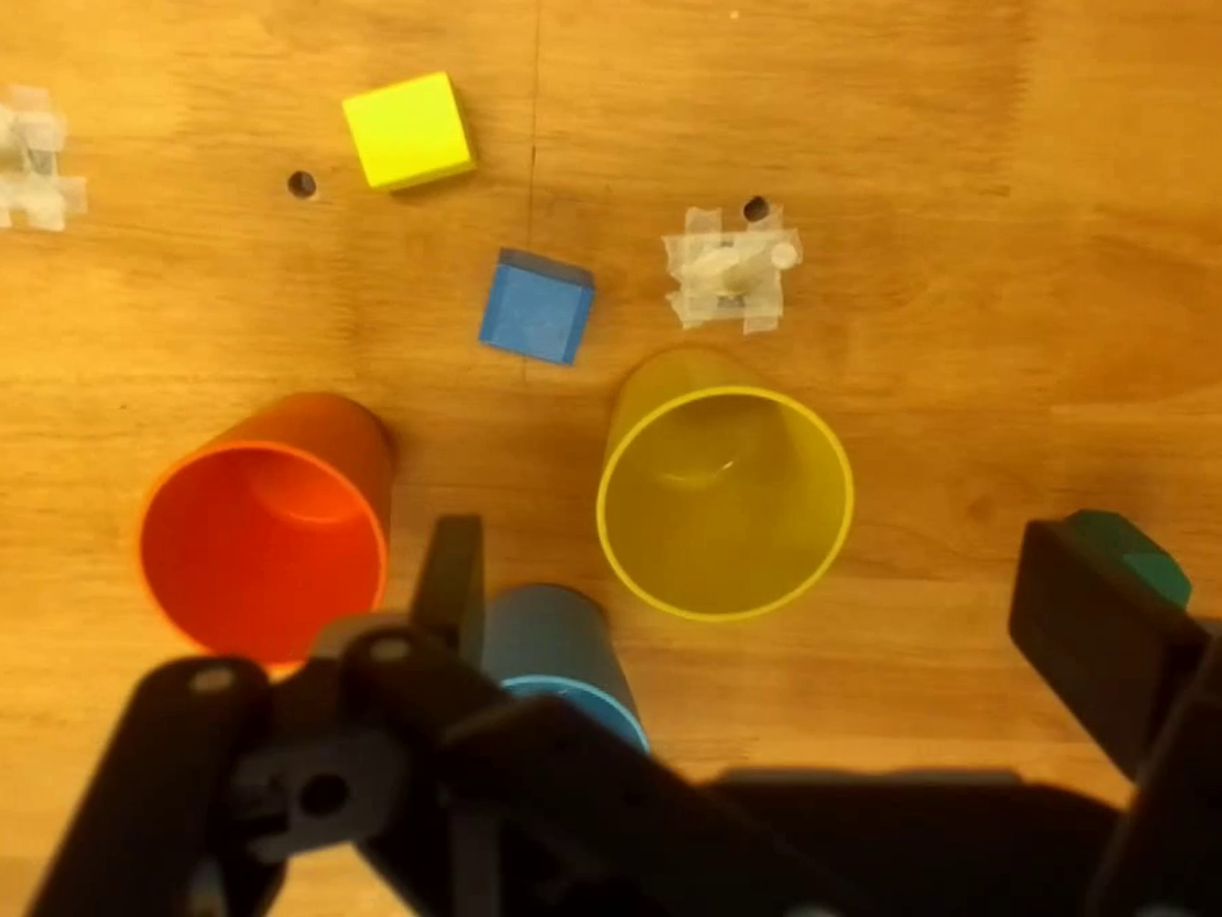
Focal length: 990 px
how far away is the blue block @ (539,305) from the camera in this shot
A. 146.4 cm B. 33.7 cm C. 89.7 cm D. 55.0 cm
B
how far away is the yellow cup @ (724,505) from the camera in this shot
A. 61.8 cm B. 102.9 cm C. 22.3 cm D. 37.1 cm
D
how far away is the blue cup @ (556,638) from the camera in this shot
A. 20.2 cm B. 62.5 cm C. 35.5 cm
C
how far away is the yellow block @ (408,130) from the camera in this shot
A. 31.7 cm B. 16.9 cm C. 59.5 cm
A
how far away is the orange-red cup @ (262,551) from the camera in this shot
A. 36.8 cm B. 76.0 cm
A
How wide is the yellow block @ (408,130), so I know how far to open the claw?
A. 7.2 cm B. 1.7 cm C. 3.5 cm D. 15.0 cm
C
